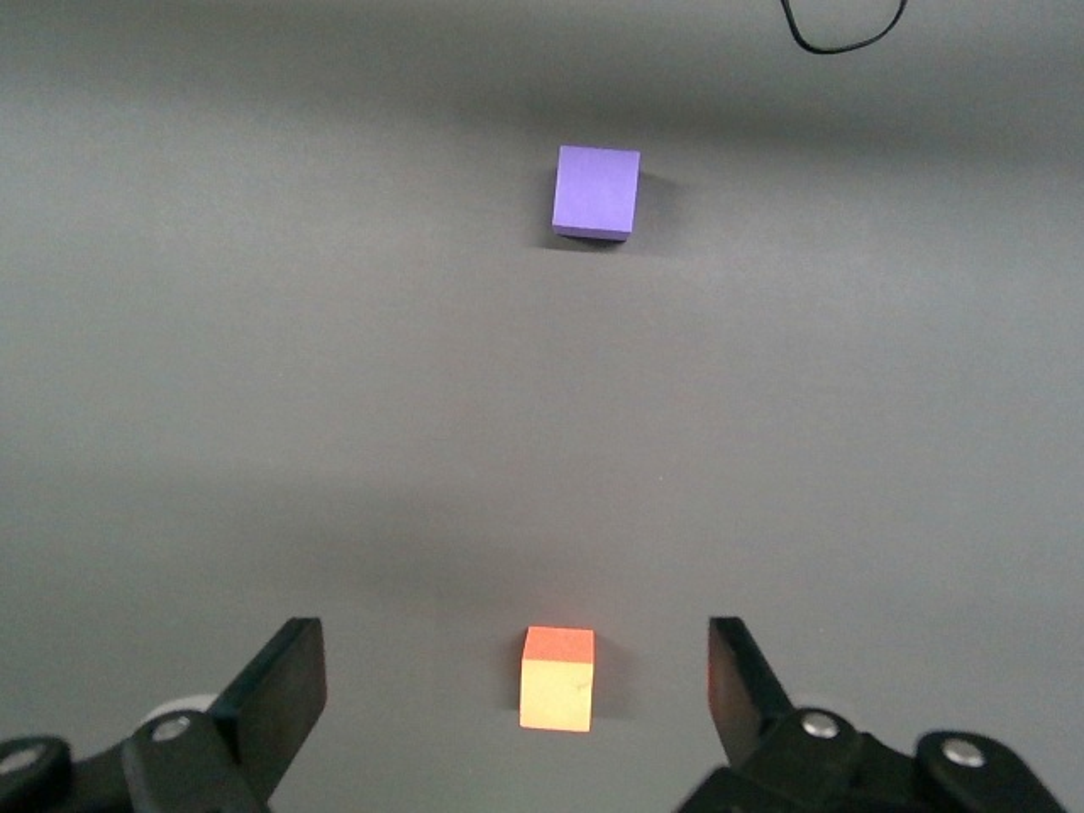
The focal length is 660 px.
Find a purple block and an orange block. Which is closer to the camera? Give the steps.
Purple block: at (597, 190), depth ≈ 49.6 cm
Orange block: at (558, 680), depth ≈ 54.7 cm
Comparison: 49.6 < 54.7
Answer: purple block
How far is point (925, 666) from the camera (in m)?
0.587
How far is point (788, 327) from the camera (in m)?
0.557
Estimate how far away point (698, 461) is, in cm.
57.7
